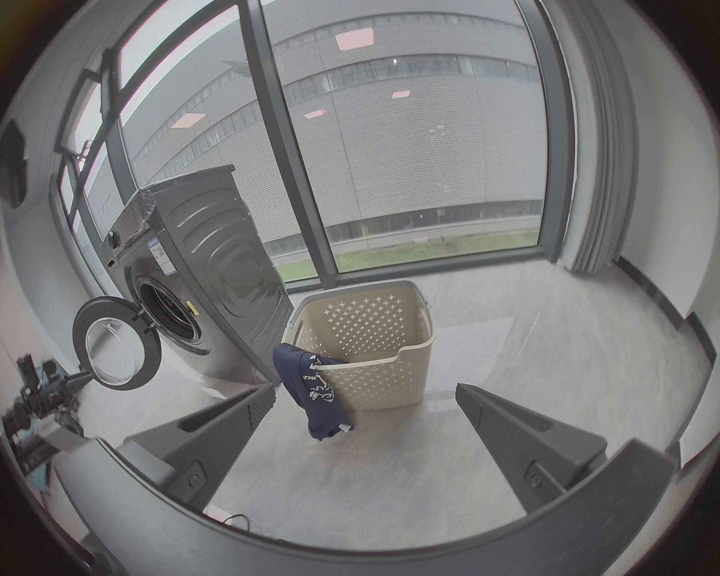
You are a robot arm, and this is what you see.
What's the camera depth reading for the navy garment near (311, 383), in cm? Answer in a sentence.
The camera sees the navy garment near (311, 383) at a depth of 40.6 centimetres.
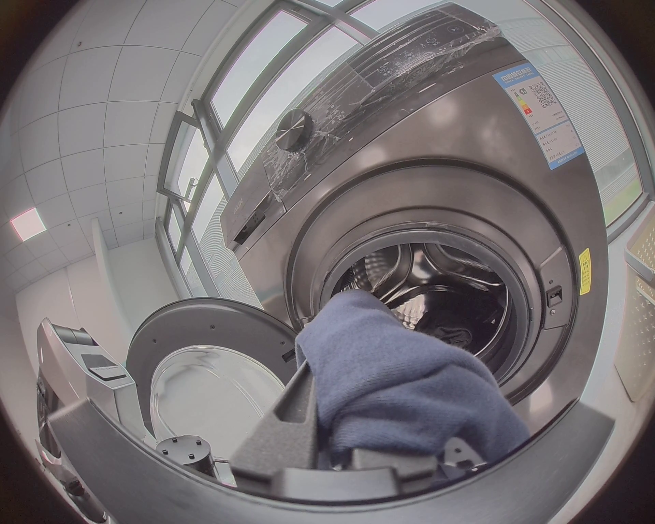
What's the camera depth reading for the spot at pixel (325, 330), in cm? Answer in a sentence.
The camera sees the spot at pixel (325, 330) at a depth of 9.1 centimetres.
